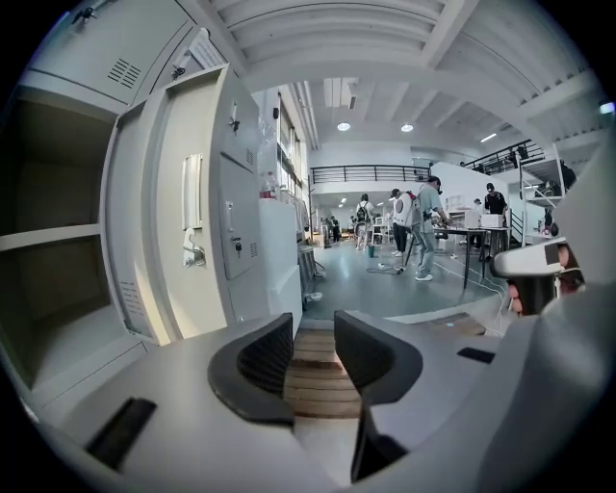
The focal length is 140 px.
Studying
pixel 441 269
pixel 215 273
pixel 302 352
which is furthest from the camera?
pixel 441 269

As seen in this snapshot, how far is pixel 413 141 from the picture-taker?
4868mm

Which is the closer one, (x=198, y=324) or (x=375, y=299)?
(x=198, y=324)

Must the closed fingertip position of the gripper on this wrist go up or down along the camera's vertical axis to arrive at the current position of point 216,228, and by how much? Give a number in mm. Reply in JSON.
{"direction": "up", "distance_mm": 107}

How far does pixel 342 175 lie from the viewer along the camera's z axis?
225.12 inches

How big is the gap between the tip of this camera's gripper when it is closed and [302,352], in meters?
1.162

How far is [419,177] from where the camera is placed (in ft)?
17.690

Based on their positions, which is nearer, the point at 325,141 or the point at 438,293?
the point at 438,293

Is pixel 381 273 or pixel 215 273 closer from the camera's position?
pixel 215 273

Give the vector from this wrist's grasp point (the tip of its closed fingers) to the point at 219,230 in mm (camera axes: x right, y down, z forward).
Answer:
(-311, -102, 338)

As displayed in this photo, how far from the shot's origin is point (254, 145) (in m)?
0.648

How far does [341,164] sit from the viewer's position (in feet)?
18.475

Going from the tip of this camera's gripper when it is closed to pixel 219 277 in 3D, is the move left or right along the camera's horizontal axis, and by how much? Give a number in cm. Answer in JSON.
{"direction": "left", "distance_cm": 30.9}

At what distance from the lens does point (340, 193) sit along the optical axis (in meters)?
5.807

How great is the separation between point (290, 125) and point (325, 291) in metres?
5.158

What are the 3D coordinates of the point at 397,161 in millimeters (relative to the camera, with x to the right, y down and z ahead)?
(3879, -3688, 5321)

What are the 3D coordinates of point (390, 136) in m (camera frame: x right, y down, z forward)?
(3.471, -4.695, 4.948)

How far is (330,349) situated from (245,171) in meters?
1.301

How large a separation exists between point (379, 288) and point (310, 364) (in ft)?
4.337

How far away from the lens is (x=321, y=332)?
118.9cm

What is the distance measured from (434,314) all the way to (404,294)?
476mm

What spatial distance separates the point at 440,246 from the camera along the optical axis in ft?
12.040

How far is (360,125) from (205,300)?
7.292 m

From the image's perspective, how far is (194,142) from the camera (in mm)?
304

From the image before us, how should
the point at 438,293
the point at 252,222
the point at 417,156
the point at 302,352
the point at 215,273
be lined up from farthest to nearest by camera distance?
the point at 417,156 → the point at 438,293 → the point at 302,352 → the point at 252,222 → the point at 215,273

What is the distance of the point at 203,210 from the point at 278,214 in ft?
1.693

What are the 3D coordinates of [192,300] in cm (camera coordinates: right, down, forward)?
(-43.1, 20.5, 43.2)
